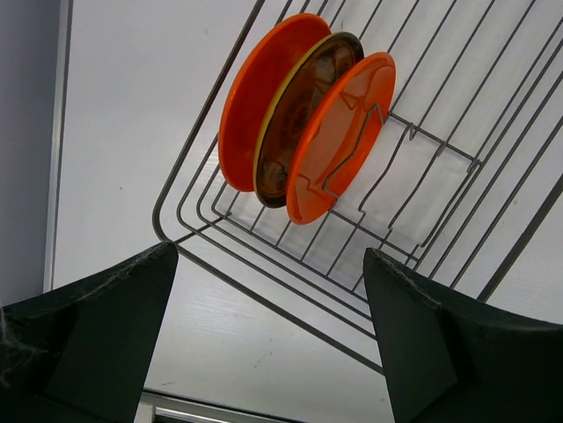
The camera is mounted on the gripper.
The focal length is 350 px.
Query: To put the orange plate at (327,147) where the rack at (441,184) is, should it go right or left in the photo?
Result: Right.
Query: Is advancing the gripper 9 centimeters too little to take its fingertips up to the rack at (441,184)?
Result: Yes.
